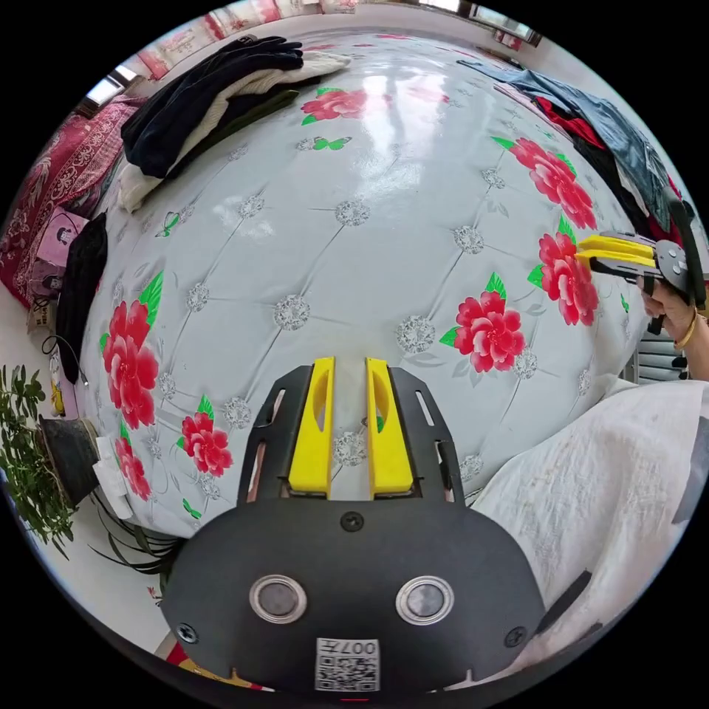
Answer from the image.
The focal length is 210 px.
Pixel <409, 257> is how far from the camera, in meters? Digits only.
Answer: 0.201
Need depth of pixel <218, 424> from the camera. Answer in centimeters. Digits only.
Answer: 22.0
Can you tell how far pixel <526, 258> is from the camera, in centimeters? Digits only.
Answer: 19.2
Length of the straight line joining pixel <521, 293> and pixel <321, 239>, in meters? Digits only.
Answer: 0.242
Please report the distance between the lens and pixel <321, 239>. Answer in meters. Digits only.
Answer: 0.205
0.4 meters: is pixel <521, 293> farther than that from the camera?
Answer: No.
